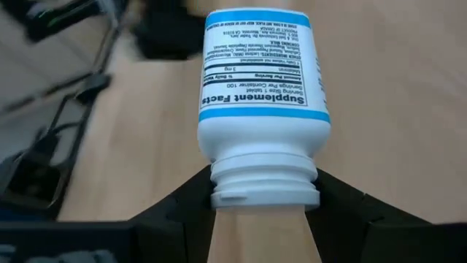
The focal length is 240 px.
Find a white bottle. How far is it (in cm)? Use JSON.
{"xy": [265, 125], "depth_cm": 7.9}
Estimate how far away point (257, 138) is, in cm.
7.9
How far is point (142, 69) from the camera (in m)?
0.312
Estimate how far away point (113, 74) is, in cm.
33.2
